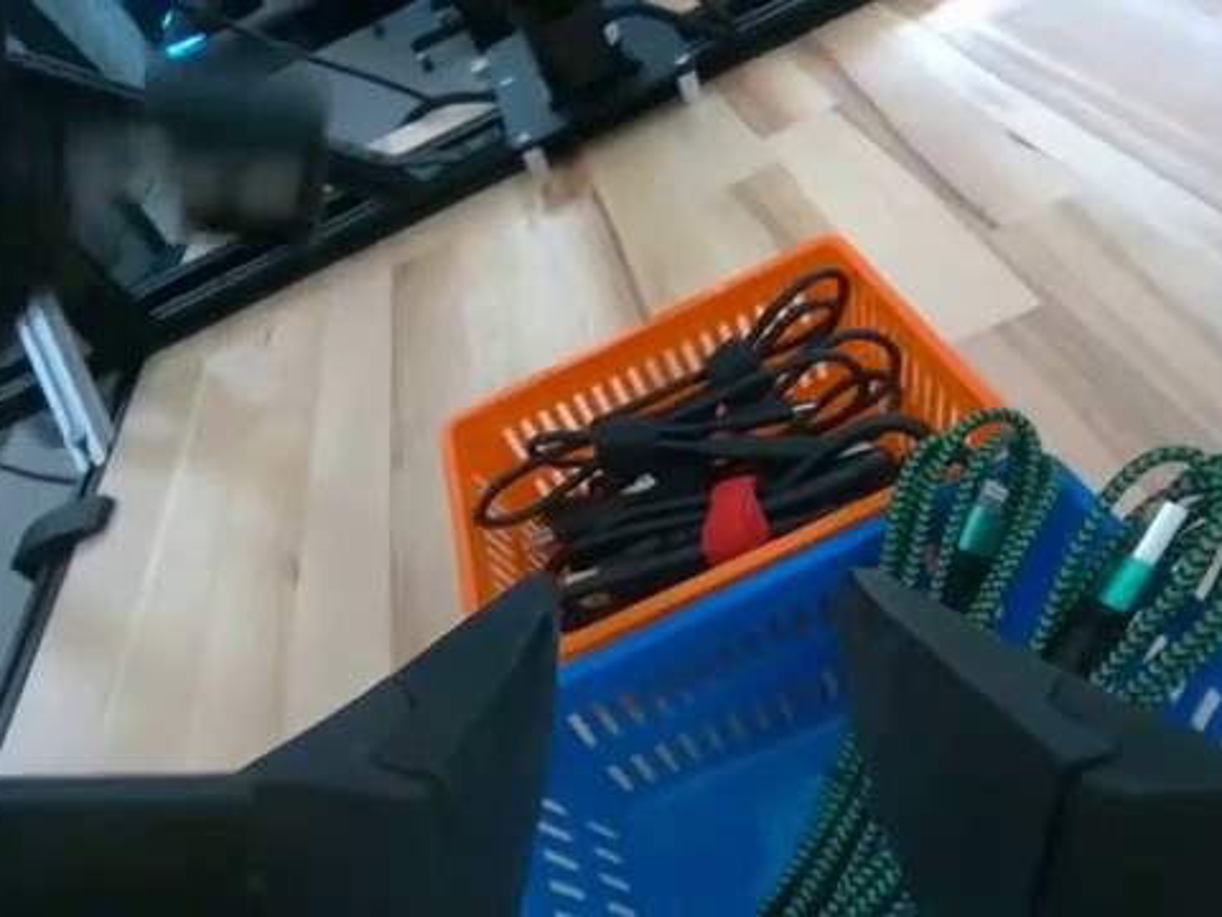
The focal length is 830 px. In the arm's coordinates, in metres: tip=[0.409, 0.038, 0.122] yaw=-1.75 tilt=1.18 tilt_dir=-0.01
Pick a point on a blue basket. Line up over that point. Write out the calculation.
Blue basket: at (686, 739)
Spot straight below the gripper: (849, 860)
Gap right in the image ≈ -0.040 m
Gap up in the image ≈ 0.042 m
Image right, in the arm's axes = (cos(yaw), sin(yaw)) = (cos(-1.75), sin(-1.75)) = (-0.178, -0.984)
Image up, in the arm's axes = (-sin(yaw), cos(yaw)) = (0.984, -0.178)
Move = gap right × image right + gap up × image up = -0.040 × (-0.178, -0.984) + 0.042 × (0.984, -0.178) = (0.048, 0.032) m
Goal = tip + move = (0.409, 0.038) + (0.048, 0.032) = (0.457, 0.070) m
Length of the move = √(0.048² + 0.032²) = 0.058 m
Lined up already (within 0.02 m)? 0.058 ≥ 0.02, so no
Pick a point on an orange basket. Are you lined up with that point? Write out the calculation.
Orange basket: at (581, 383)
Spot straight below the gripper: (849, 860)
Gap right in the image ≈ -0.061 m
Gap up in the image ≈ 0.161 m
Image right, in the arm's axes = (cos(yaw), sin(yaw)) = (cos(-1.75), sin(-1.75)) = (-0.178, -0.984)
Image up, in the arm's axes = (-sin(yaw), cos(yaw)) = (0.984, -0.178)
Move = gap right × image right + gap up × image up = -0.061 × (-0.178, -0.984) + 0.161 × (0.984, -0.178) = (0.169, 0.031) m
Goal = tip + move = (0.409, 0.038) + (0.169, 0.031) = (0.578, 0.069) m
Length of the move = √(0.169² + 0.031²) = 0.172 m
Lined up (within 0.02 m)? 0.172 ≥ 0.02, so no
